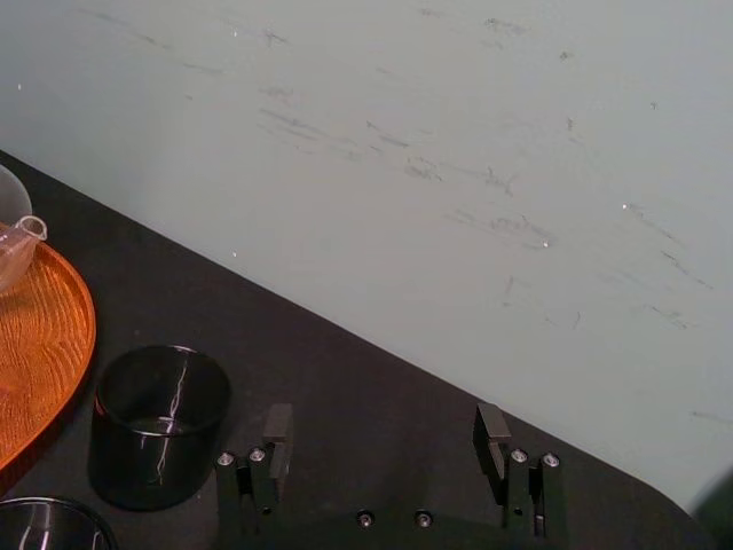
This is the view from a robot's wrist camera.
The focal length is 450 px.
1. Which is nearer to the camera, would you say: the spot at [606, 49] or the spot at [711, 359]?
the spot at [606, 49]
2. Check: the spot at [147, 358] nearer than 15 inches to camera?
yes
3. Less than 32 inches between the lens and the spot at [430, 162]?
yes
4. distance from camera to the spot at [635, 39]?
12.1 inches
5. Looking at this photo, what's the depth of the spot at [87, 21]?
16.9 inches
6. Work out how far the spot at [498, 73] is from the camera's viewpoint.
13.4 inches
